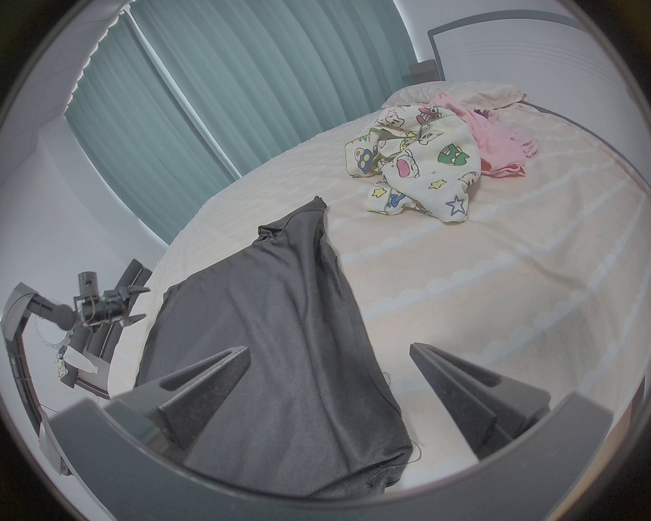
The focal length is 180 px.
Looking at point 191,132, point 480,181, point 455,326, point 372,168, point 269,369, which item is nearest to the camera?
point 455,326

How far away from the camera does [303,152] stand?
0.771 meters

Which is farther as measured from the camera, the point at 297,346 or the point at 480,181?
the point at 480,181

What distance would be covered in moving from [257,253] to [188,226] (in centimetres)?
108.0

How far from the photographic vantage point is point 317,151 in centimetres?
66.5

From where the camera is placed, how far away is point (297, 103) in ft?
3.509

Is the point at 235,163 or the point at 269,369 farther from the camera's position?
the point at 235,163

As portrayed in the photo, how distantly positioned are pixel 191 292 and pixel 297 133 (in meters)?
1.437

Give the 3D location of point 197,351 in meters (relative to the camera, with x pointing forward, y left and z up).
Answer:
(0.227, 0.210, -0.149)

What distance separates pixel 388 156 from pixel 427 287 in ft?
0.790

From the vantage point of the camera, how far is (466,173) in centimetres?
16.8

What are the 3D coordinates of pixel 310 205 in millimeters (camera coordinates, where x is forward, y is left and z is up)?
(316, 29, 102)

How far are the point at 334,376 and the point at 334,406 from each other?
0.081 ft

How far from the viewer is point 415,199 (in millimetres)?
206

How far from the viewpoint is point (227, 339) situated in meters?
0.219

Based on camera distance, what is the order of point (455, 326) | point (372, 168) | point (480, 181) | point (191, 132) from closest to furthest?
1. point (455, 326)
2. point (480, 181)
3. point (372, 168)
4. point (191, 132)

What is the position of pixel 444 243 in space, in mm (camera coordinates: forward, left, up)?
(177, -136, 20)

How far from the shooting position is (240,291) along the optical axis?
273 millimetres

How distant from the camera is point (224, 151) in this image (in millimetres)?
1272

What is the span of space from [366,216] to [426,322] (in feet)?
0.573

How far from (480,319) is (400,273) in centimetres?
9.2

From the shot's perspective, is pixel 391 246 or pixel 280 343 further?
pixel 391 246

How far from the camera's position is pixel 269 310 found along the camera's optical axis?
220 millimetres
